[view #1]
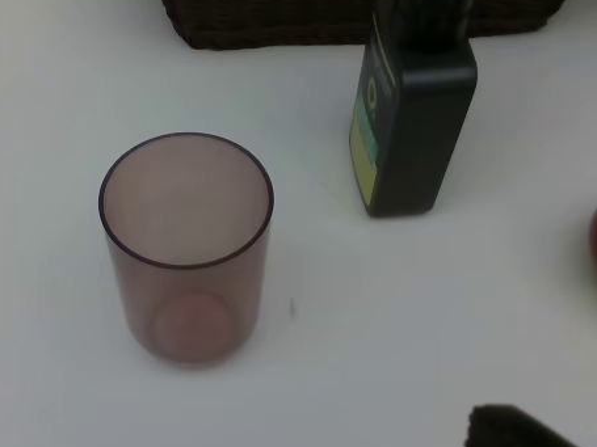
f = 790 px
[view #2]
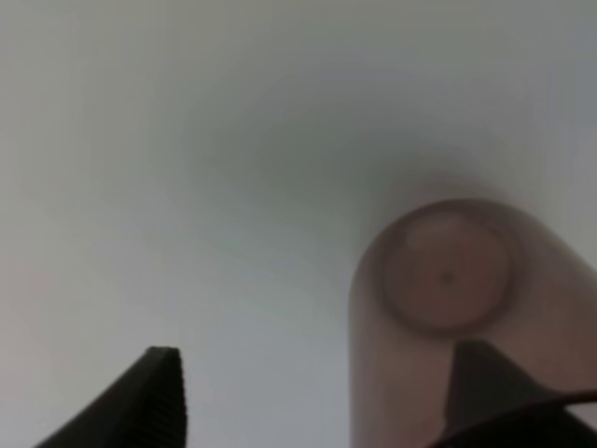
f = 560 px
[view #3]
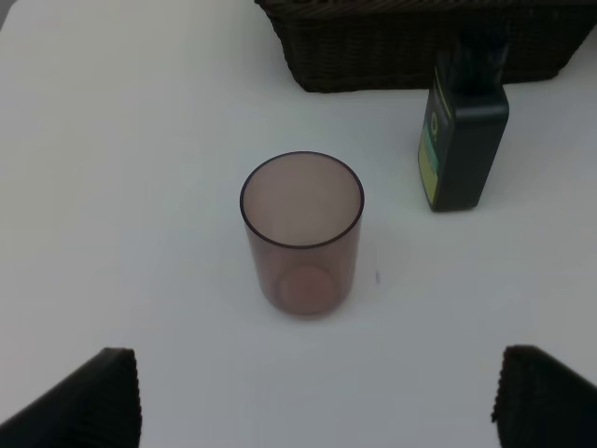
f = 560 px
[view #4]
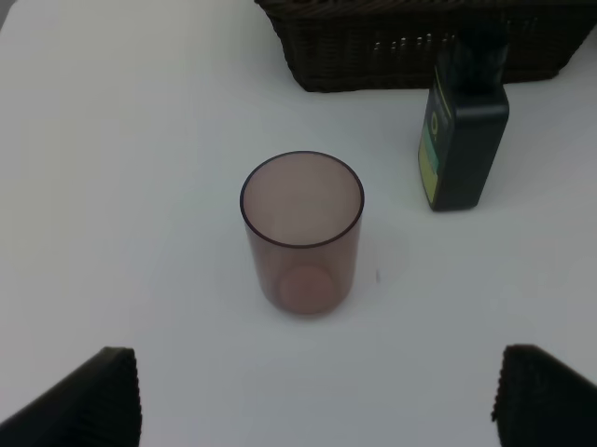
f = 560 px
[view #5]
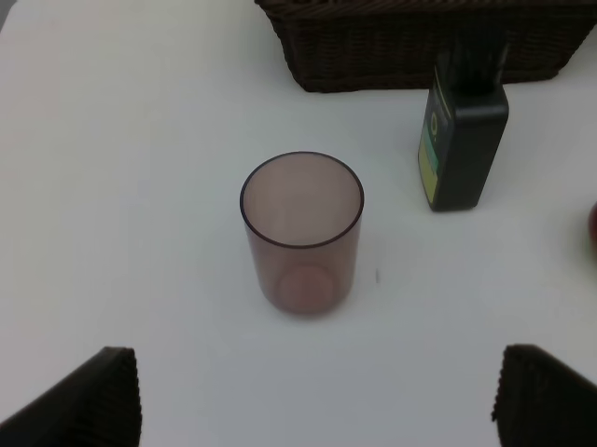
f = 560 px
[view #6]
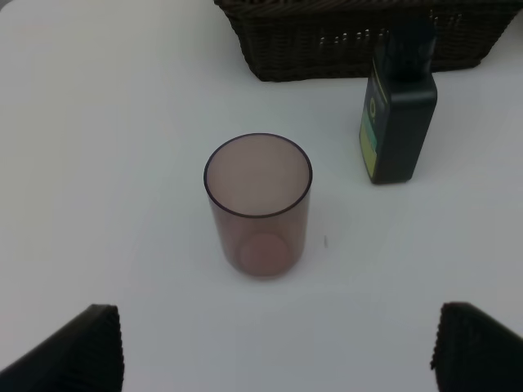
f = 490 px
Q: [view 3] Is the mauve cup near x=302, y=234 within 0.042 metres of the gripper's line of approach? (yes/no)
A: no
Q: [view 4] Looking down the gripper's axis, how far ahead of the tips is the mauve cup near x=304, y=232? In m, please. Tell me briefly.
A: 0.246 metres or so.
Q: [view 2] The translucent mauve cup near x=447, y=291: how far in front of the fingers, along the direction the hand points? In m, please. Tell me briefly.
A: 0.061 metres in the pointing direction.
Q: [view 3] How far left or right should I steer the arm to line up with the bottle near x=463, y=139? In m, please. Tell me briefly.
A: Looks like 0.097 metres right.
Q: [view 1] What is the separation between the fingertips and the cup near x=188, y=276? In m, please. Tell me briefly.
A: approx 0.191 metres
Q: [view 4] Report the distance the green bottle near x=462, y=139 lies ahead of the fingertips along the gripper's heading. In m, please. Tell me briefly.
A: Approximately 0.244 metres.
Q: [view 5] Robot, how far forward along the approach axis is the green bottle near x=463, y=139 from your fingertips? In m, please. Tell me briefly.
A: 0.264 metres ahead.
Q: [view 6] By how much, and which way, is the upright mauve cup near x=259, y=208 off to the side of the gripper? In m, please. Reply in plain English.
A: 0.008 metres left to line up with the upright mauve cup near x=259, y=208.
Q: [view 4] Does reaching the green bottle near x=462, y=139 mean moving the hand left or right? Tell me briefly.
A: That's right.
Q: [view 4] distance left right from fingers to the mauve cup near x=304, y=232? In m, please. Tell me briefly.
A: 0.002 metres left, more or less.
